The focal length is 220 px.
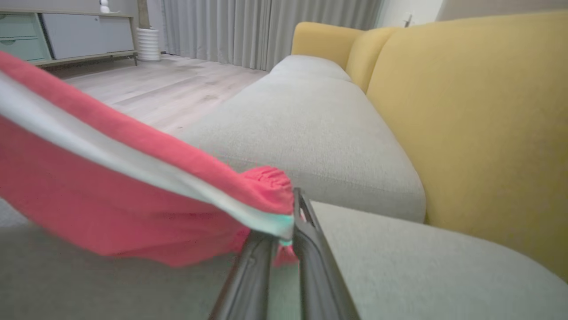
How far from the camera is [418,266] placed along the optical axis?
0.717 ft

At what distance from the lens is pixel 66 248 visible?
0.169 metres

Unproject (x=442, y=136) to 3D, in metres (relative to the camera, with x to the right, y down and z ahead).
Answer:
(0.355, -0.094, 0.483)

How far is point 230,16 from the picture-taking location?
3.043 metres

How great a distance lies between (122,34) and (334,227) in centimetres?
303.2

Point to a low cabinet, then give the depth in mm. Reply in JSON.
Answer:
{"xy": [67, 35], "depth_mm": 1655}

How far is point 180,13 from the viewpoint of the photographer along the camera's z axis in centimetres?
310.4

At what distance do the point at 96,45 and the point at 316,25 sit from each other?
2163mm

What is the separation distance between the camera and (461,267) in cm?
23.0

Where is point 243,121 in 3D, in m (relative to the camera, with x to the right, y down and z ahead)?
(-0.095, -0.132, 0.510)

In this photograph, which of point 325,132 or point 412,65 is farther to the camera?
point 412,65

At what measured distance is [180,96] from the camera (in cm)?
175.4

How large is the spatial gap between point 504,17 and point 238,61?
3456mm

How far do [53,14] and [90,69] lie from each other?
652mm

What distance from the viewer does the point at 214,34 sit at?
10.484 ft

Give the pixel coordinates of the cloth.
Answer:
(133, 195)

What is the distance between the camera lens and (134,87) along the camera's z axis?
177.8 cm

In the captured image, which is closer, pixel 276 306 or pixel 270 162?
pixel 276 306

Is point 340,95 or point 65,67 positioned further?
point 65,67
